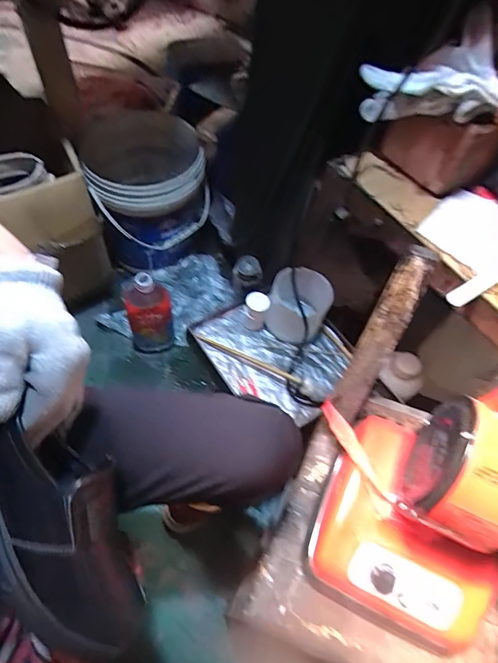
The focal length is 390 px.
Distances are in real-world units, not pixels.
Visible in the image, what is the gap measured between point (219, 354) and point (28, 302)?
0.348m

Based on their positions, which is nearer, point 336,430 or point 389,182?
point 336,430

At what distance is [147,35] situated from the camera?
174.0cm

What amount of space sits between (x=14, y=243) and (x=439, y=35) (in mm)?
584

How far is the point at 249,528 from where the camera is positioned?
2.394 ft

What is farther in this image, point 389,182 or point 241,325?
point 241,325

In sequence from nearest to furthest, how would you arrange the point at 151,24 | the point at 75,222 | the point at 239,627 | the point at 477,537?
the point at 477,537 → the point at 239,627 → the point at 75,222 → the point at 151,24

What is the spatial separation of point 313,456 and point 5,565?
1.257ft

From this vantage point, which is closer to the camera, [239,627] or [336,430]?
[336,430]

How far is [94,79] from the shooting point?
130.4cm

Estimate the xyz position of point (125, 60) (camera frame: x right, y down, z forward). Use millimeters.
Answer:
(-489, -1036, 1645)

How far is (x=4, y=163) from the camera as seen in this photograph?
688 mm

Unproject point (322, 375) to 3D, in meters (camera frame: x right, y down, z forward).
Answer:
(0.114, 0.074, 0.635)

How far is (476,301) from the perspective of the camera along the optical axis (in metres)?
0.458

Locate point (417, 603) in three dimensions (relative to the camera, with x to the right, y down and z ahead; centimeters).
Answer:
(17.1, 28.0, 38.6)

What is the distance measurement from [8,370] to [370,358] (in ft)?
1.216

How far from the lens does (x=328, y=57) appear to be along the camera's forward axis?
29.51 inches

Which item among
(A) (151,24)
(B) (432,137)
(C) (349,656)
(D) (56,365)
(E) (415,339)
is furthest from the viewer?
(A) (151,24)

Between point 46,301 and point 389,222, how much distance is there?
40.7 cm

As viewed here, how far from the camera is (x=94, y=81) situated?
1303 mm

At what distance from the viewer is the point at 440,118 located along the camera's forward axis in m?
0.495

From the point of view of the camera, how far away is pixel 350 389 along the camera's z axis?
1.649 ft

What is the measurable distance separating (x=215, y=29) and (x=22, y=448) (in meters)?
2.017
